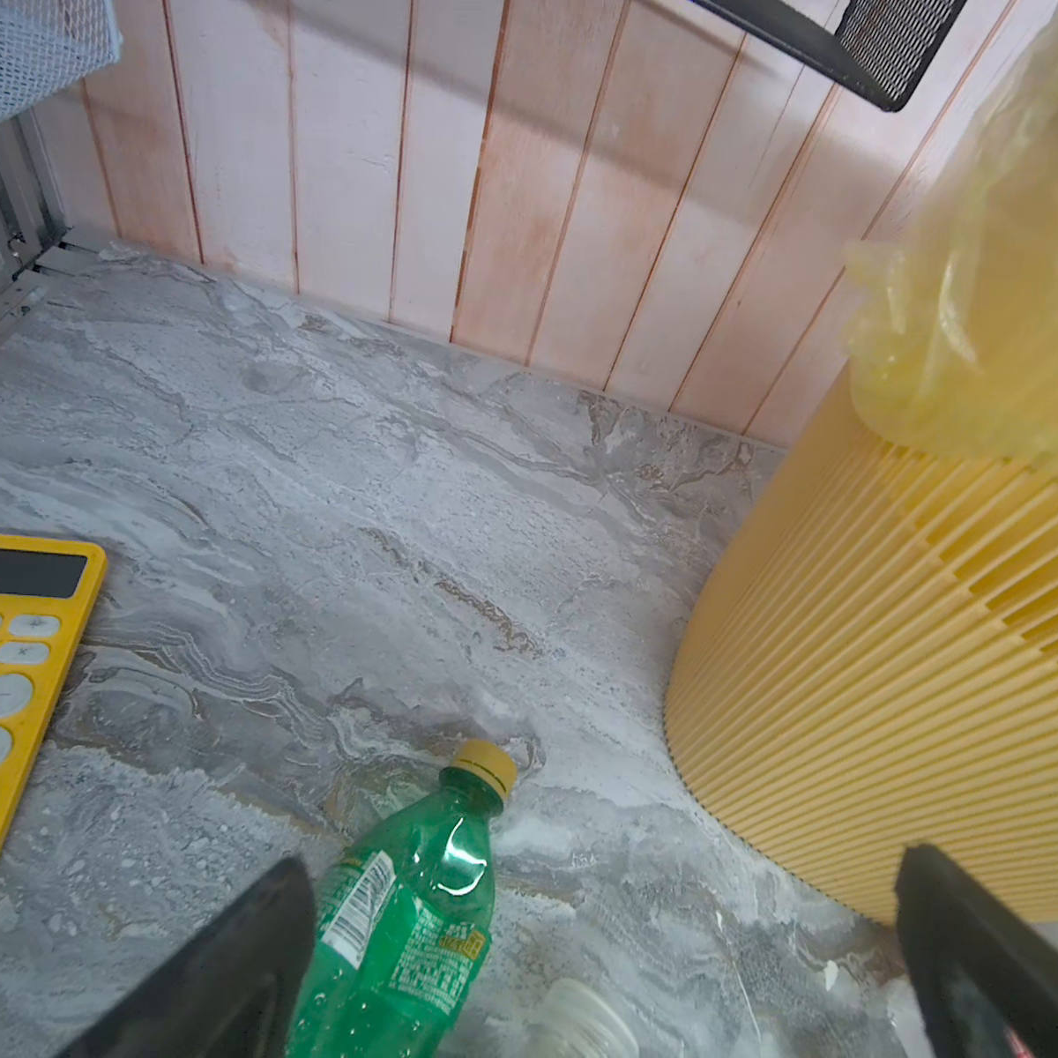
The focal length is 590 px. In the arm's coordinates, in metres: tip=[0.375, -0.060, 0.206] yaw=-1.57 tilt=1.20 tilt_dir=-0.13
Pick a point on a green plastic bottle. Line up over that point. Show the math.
Green plastic bottle: pixel (407, 906)
Spot straight below the gripper: (448, 1008)
Offset right in the picture ~ -0.021 m
Offset up in the picture ~ 0.029 m
Picture right, in the arm's axes = (cos(yaw), sin(yaw)) = (cos(-1.57), sin(-1.57)) = (0.001, -1.000)
Picture up, in the arm's axes = (-sin(yaw), cos(yaw)) = (1.000, 0.001)
Move = offset right * picture right + offset up * picture up = -0.021 * (0.001, -1.000) + 0.029 * (1.000, 0.001) = (0.029, 0.021) m
Goal = tip + move = (0.375, -0.060) + (0.029, 0.021) = (0.404, -0.039) m
Distance to move = sqrt(0.029**2 + 0.021**2) = 0.036 m
Lined up to begin with (within 0.02 m)? 0.036 >= 0.02, so no
